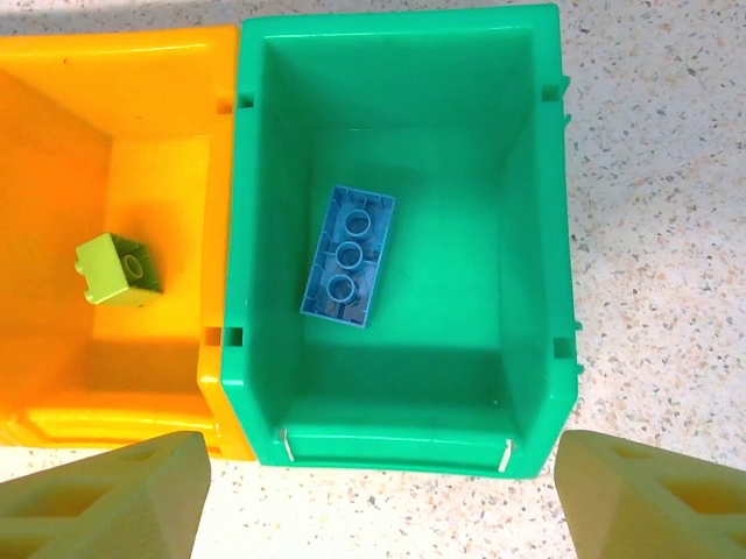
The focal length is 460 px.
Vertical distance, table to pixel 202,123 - 16 millimeters
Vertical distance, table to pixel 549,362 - 78 millimeters
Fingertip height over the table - 140 millimeters
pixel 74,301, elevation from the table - 19 millimeters
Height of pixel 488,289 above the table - 0 millimeters
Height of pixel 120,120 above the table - 23 millimeters
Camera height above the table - 236 millimeters
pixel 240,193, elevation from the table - 79 millimeters
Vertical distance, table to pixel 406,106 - 20 millimeters
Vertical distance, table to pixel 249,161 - 78 millimeters
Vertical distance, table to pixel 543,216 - 78 millimeters
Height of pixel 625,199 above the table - 0 millimeters
